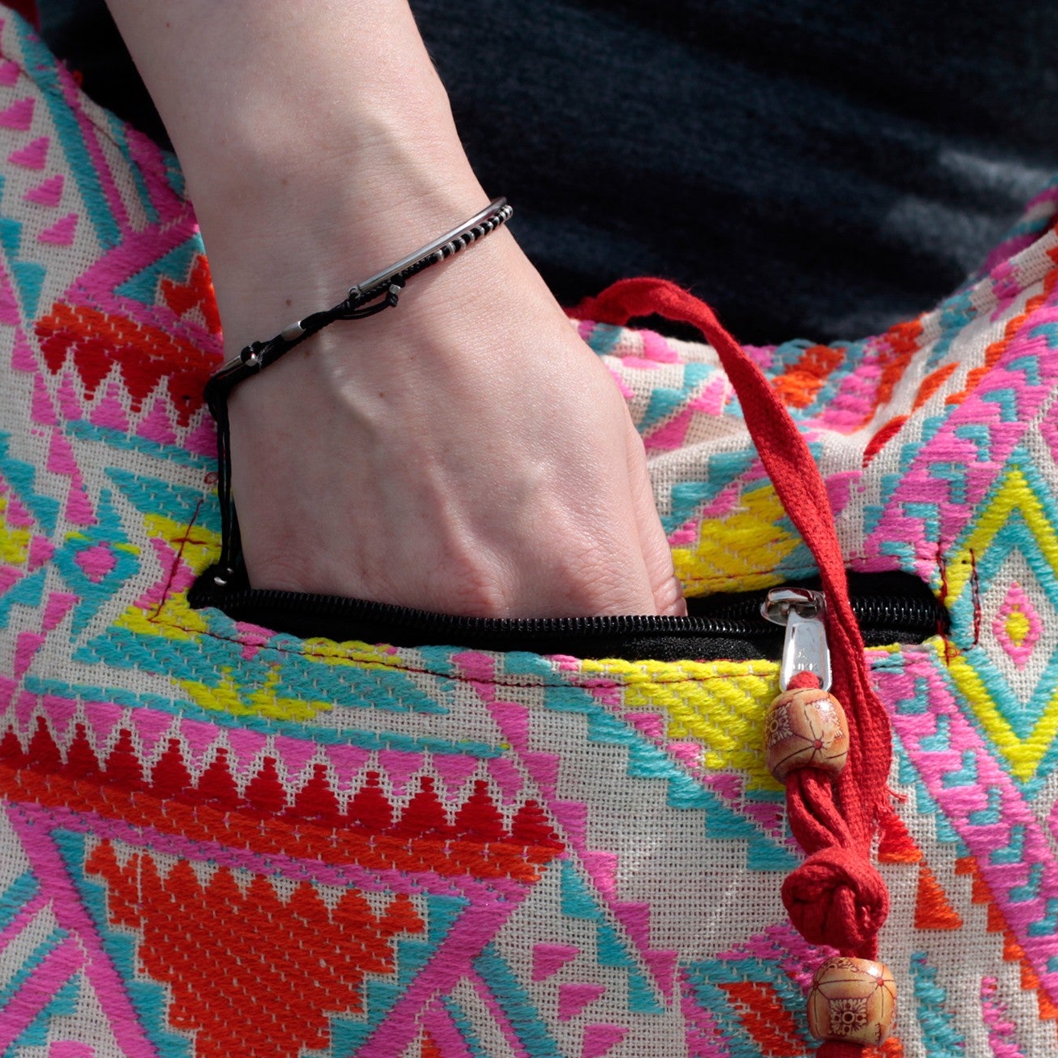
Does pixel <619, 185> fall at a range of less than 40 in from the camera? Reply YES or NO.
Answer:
YES.
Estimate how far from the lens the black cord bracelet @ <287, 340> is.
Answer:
~37.8 cm.
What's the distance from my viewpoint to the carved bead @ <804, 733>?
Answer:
~36.0 cm.
